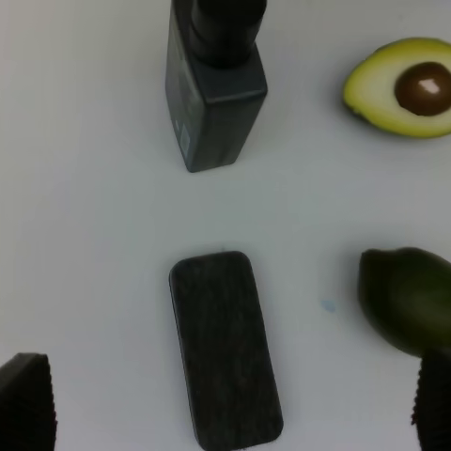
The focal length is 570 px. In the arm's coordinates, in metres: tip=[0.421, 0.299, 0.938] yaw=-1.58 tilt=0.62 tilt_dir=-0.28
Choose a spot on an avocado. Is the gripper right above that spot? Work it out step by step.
Avocado: at (422, 299)
Where the gripper would land: (154, 351)
Offset right in the image ≈ 0.145 m
Offset up in the image ≈ 0.028 m
Image right, in the arm's axes = (cos(yaw), sin(yaw)) = (cos(-1.58), sin(-1.58)) = (-0.009, -1.000)
Image up, in the arm's axes = (-sin(yaw), cos(yaw)) = (1.000, -0.009)
Move = offset right * image right + offset up * image up = 0.145 * (-0.009, -1.000) + 0.028 * (1.000, -0.009) = (0.027, -0.145) m
Goal = tip + move = (0.421, 0.299) + (0.027, -0.145) = (0.448, 0.154) m
Length of the move = sqrt(0.027^2 + (-0.145)^2) = 0.147 m
Lined up (within 0.02 m)? 0.147 >= 0.02, so no
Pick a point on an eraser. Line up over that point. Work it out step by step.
Eraser: at (225, 348)
Where the gripper would land: (154, 351)
Offset right in the image ≈ 0.040 m
Offset up in the image ≈ 0.001 m
Image right, in the arm's axes = (cos(yaw), sin(yaw)) = (cos(-1.58), sin(-1.58)) = (-0.009, -1.000)
Image up, in the arm's axes = (-sin(yaw), cos(yaw)) = (1.000, -0.009)
Move = offset right * image right + offset up * image up = 0.040 * (-0.009, -1.000) + 0.001 * (1.000, -0.009) = (0.001, -0.040) m
Goal = tip + move = (0.421, 0.299) + (0.001, -0.040) = (0.422, 0.259) m
Length of the move = sqrt(0.001^2 + (-0.040)^2) = 0.040 m
Lined up before moving (within 0.02 m)? 0.040 >= 0.02, so no
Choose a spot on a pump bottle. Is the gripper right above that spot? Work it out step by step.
Pump bottle: at (212, 95)
Where the gripper would land: (154, 351)
Offset right in the image ≈ 0.017 m
Offset up in the image ≈ 0.119 m
Image right, in the arm's axes = (cos(yaw), sin(yaw)) = (cos(-1.58), sin(-1.58)) = (-0.009, -1.000)
Image up, in the arm's axes = (-sin(yaw), cos(yaw)) = (1.000, -0.009)
Move = offset right * image right + offset up * image up = 0.017 * (-0.009, -1.000) + 0.119 * (1.000, -0.009) = (0.119, -0.018) m
Goal = tip + move = (0.421, 0.299) + (0.119, -0.018) = (0.540, 0.281) m
Length of the move = sqrt(0.119^2 + (-0.018)^2) = 0.120 m
Lined up (within 0.02 m)? 0.120 >= 0.02, so no
